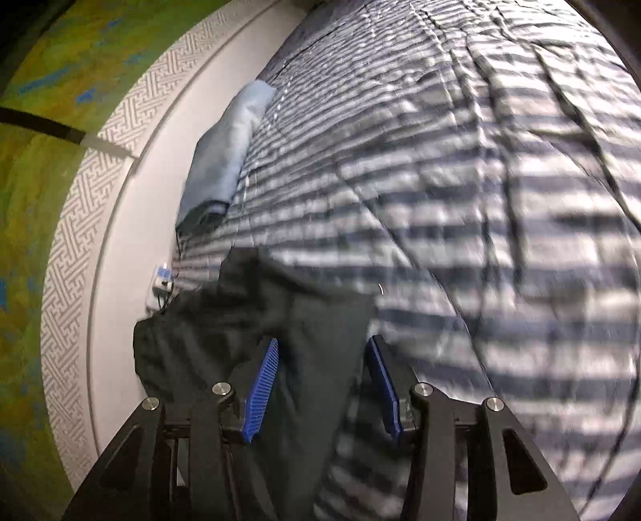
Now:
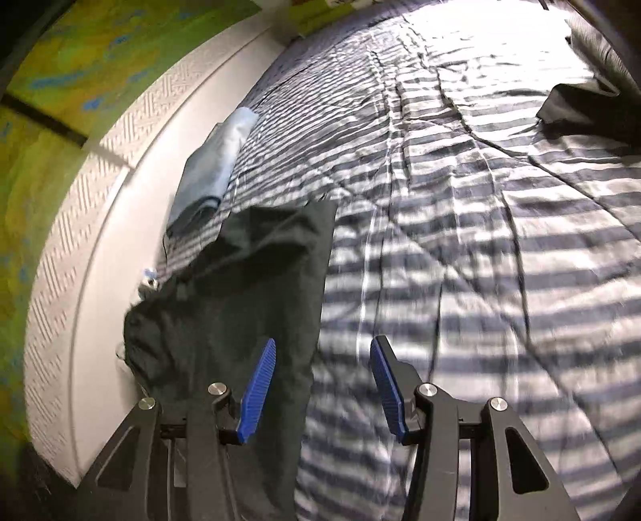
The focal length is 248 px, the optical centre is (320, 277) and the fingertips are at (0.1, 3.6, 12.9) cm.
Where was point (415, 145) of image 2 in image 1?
[532, 191]
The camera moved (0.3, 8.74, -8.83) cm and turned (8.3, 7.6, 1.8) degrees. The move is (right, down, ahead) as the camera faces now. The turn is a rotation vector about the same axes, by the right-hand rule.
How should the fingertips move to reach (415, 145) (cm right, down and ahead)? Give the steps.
Match in image 1: (532, 191)
Lens distortion: too large to triangulate
Depth ≈ 18.7 cm
Right of the camera ≈ 8.5 cm
Down from the camera ≈ -11.9 cm
From the fingertips = (right, down, depth) - fingertips = (8.5, -11.9, 18.7) - (0.1, 3.6, 12.9) = (8.4, -15.5, 5.8) cm
Between the fingers? no
